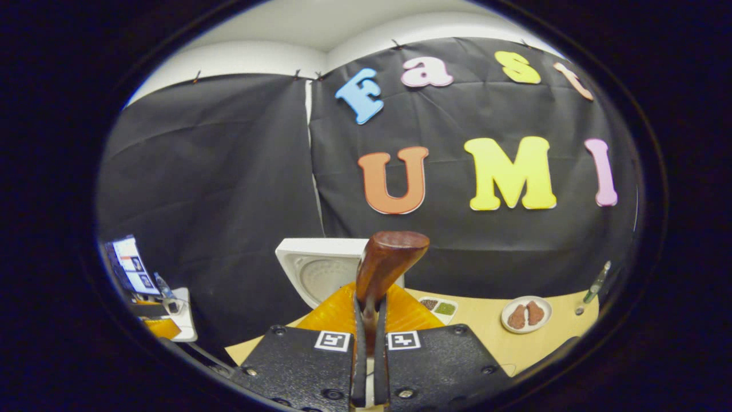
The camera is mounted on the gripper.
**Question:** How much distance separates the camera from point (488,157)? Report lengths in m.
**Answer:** About 0.547 m from the camera.

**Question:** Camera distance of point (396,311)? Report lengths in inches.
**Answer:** The depth is 3.7 in.

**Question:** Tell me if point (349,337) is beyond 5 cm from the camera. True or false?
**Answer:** True

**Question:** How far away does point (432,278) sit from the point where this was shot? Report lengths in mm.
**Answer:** Estimated at 692 mm.

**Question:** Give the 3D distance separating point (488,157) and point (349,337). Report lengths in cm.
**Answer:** Around 72.1 cm.

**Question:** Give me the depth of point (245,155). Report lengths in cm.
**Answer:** It's about 75.0 cm away.

